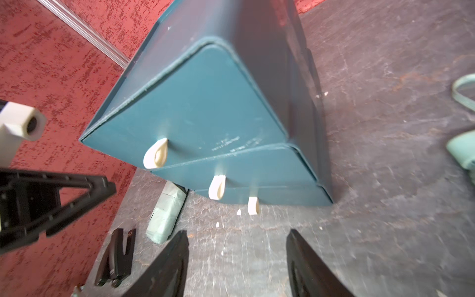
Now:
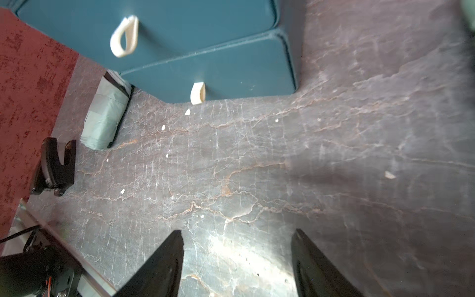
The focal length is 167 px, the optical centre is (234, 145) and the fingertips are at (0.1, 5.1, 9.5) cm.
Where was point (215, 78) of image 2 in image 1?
[266, 194]
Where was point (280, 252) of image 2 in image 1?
out of view
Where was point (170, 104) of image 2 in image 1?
[222, 203]
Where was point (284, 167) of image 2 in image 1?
[337, 277]
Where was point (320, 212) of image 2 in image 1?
out of view
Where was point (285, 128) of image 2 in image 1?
[330, 236]
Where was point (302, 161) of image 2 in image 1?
[353, 271]
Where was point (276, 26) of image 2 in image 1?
[317, 182]
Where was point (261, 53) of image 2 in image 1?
[305, 189]
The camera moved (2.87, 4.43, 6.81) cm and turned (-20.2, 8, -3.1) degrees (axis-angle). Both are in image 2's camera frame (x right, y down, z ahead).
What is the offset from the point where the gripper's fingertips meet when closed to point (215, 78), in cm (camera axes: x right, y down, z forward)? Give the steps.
Same point in image 1: (266, 194)
Lens distortion: small, but non-square pixels can throw off triangulation
Estimated depth ≈ 15.9 cm
Right of the camera ≈ -1.8 cm
Down from the camera ≈ -6.0 cm
Offset = (right, down, depth) − fingertips = (-1.8, -6.0, 15.9) − (0.1, 5.1, 9.5) = (-1.9, -11.1, 6.4) cm
Is that point where the fingertips would close? no
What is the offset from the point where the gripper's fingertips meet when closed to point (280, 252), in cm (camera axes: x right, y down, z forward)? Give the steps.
Same point in image 1: out of view, so can't triangulate
Estimated depth ≈ 14.2 cm
Right of the camera ≈ 3.9 cm
Down from the camera ≈ 8.5 cm
Offset = (right, down, depth) − fingertips = (3.9, 8.5, 14.2) − (0.1, 5.1, 9.5) = (3.8, 3.4, 4.7) cm
Is that point where the fingertips would close? no
